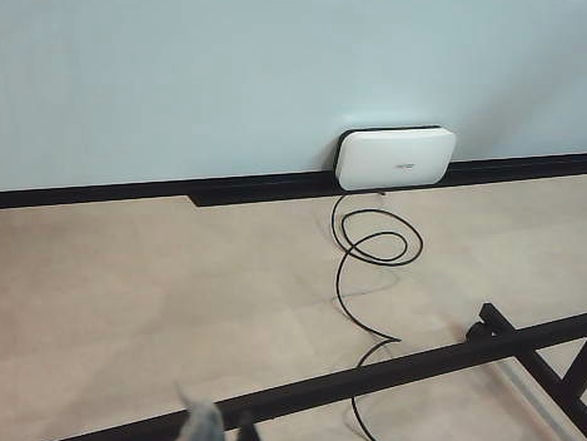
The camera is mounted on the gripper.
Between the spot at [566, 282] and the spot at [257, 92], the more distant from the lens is the spot at [566, 282].
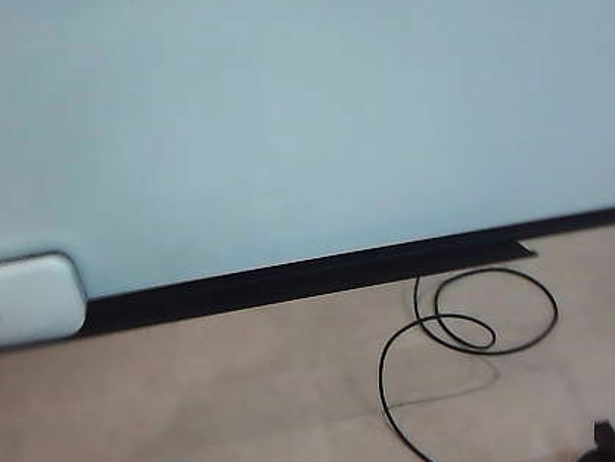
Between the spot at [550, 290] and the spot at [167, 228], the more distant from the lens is the spot at [550, 290].
